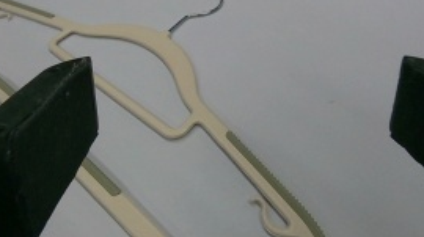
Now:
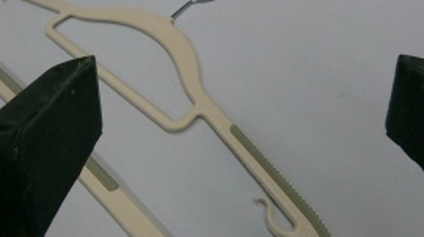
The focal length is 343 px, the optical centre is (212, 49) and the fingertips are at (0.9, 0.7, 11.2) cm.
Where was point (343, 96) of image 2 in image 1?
[337, 104]
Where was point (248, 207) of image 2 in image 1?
[244, 208]
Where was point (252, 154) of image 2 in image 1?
[247, 158]
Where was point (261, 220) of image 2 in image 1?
[256, 220]
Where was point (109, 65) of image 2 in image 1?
[108, 77]
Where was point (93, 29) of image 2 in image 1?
[94, 44]
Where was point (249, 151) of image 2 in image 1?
[244, 156]
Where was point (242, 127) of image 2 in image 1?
[238, 133]
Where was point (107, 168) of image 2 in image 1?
[109, 174]
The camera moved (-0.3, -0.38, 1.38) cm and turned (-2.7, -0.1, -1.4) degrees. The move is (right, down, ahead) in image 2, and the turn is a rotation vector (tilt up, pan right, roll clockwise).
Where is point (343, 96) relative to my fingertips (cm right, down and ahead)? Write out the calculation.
Same point in image 1: (337, 104)
Lens distortion: small
Without the rotation = (337, 104) rotated by (2.7, 0.1, 1.4) degrees = (336, 91)
Parallax in x = 336 - 343 = -7 px, too small to triangulate
Depth by eye ≈ 23.2 cm
Right of the camera = (x - centre x) * depth / focal length = (343 - 212) * 23.2 / 343 = 8.9 cm
Down from the camera = (y - centre y) * depth / focal length = (96 - 49) * 23.2 / 343 = 3.2 cm
From the fingertips = (right, down, depth) - fingertips = (8.9, 3.2, 23.2) - (0.9, 0.7, 11.2) = (8.0, 2.5, 12.0) cm
Would closing now pinch that exact spot? no
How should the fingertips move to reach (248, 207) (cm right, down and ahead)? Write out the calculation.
Same point in image 1: (244, 208)
Lens distortion: small
Without the rotation = (244, 208) rotated by (2.7, 0.1, 1.4) degrees = (240, 190)
Parallax in y = 190 - 207 = -17 px
Pixels from centre = 190 - 49 = 141 px
Depth = (focal length * move down - pixels from centre * move ahead) / parallax = (343 * (-0.38) - 141 * 1.38) / (-17) = (-130.34 - 194.58) / (-17) = -324.92 / (-17) = 19.1 cm
Right of the camera = (x - centre x) * depth / focal length = (248 - 212) * 19.1 / 343 = 2.0 cm
Down from the camera = (y - centre y) * depth / focal length = (207 - 49) * 19.1 / 343 = 8.8 cm
From the fingertips = (right, down, depth) - fingertips = (2.0, 8.8, 19.1) - (0.9, 0.7, 11.2) = (1.1, 8.1, 7.9) cm
Would closing now pinch that exact spot? no
